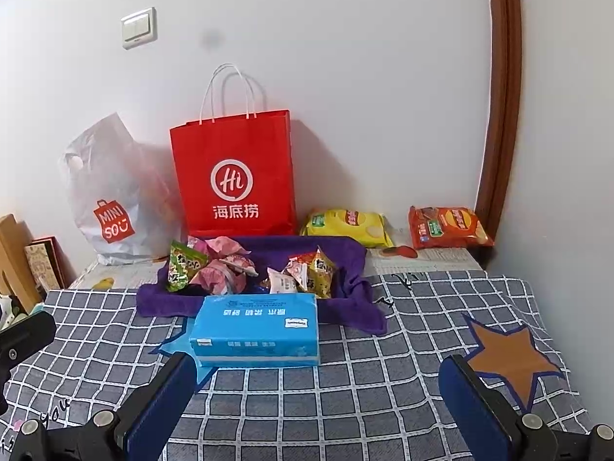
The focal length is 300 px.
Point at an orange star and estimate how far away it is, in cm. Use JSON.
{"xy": [508, 356], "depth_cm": 34.8}
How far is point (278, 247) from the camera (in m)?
0.593
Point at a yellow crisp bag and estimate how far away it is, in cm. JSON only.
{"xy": [362, 226], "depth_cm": 62.2}
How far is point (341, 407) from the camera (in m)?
0.314
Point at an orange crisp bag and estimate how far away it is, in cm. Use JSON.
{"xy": [433, 226], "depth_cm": 62.2}
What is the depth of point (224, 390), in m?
0.332
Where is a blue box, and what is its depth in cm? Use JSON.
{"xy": [245, 330], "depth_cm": 34.1}
